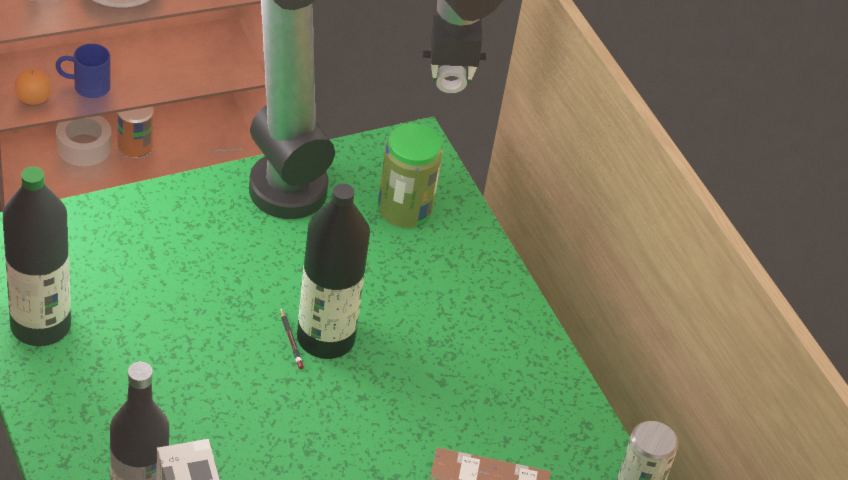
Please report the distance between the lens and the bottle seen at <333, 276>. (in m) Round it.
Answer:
Close to 2.6 m.
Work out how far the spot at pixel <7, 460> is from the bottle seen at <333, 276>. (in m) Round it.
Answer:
approx 1.0 m
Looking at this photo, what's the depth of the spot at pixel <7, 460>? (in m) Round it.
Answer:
I'd estimate 3.4 m.
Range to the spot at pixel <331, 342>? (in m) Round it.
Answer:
Roughly 2.7 m.
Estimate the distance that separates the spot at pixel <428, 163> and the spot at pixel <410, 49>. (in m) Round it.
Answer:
Close to 1.4 m.
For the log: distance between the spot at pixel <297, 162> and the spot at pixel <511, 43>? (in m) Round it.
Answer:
It's about 1.6 m.
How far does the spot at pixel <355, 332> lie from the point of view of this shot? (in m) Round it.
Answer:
It's about 2.8 m away.
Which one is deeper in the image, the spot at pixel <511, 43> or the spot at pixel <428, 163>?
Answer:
It would be the spot at pixel <511, 43>.
